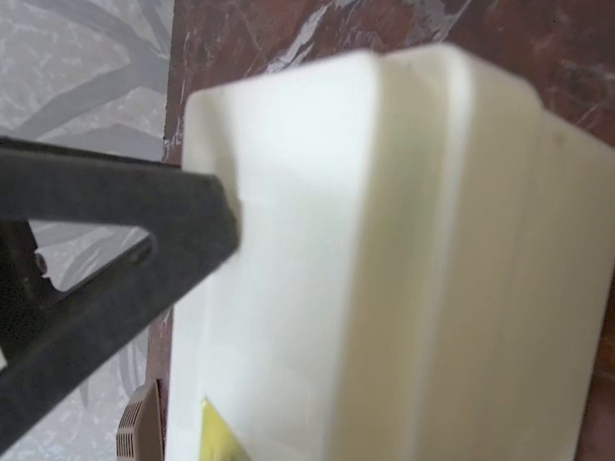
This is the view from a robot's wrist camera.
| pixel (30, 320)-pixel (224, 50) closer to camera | pixel (30, 320) |
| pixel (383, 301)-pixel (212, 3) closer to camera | pixel (383, 301) |
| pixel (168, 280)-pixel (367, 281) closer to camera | pixel (367, 281) |
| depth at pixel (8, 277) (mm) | 132 |
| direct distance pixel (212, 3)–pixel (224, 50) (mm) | 48 |
